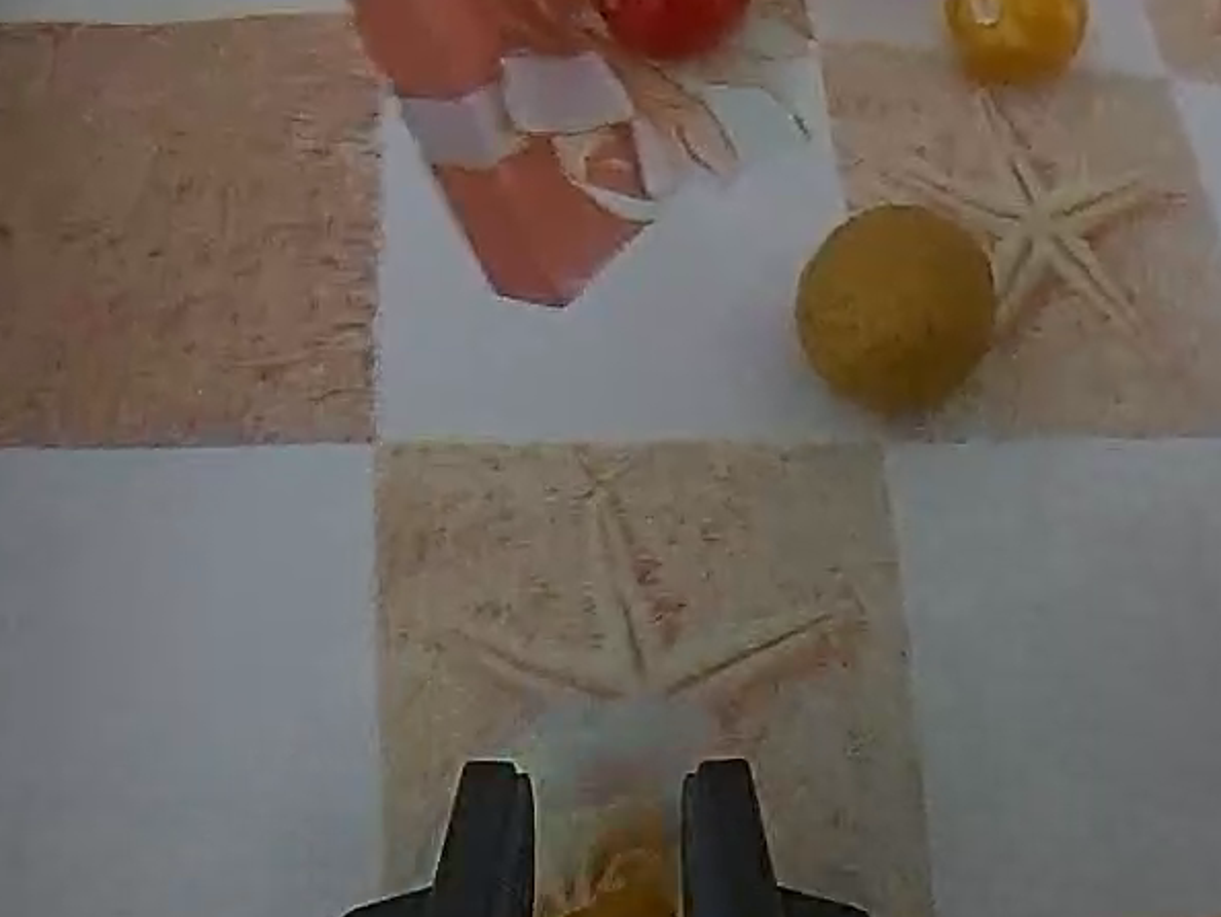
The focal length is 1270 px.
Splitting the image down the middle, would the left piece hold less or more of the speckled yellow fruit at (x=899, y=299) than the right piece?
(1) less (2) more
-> 1
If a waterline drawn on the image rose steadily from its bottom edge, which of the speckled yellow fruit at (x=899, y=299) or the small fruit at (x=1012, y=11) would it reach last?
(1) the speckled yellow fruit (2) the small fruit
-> 2
